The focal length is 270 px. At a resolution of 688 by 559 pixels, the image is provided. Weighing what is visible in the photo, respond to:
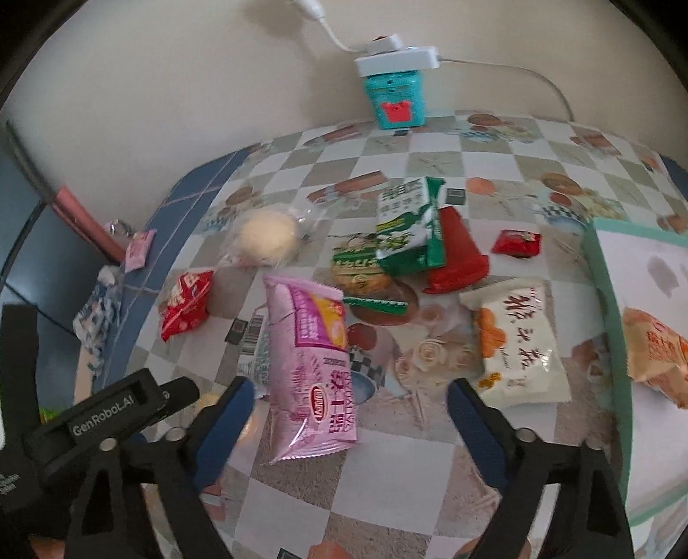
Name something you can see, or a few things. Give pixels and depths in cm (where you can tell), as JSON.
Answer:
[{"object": "small red sweet", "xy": [515, 244], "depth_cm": 17.7}, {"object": "white packet", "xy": [517, 340], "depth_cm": 13.2}, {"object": "long pink packet", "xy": [311, 367], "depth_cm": 12.4}, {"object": "orange packet", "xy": [658, 346]}, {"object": "red packet", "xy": [456, 255], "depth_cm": 17.2}, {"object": "green-rimmed tray", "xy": [604, 276]}]

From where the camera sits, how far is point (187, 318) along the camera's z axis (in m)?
0.223

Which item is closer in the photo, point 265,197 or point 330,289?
point 330,289

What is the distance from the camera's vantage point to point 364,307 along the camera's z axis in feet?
0.662

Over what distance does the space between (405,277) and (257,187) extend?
0.282 metres

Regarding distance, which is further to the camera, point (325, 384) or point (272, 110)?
point (272, 110)

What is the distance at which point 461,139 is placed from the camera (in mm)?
297

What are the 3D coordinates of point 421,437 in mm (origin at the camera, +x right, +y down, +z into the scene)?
(47, 95, 137)

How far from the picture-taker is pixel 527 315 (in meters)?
0.138

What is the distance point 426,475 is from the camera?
0.121m

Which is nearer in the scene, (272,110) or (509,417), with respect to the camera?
(509,417)

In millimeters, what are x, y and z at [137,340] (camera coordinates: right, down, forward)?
(-285, 76, 280)

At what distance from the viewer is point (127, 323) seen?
1.027 feet

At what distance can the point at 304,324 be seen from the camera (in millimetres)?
133

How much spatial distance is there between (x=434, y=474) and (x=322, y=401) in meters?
0.085

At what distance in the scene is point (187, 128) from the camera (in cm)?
49.2

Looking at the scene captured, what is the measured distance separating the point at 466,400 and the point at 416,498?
0.303 feet

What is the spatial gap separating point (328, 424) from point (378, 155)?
31.3 centimetres
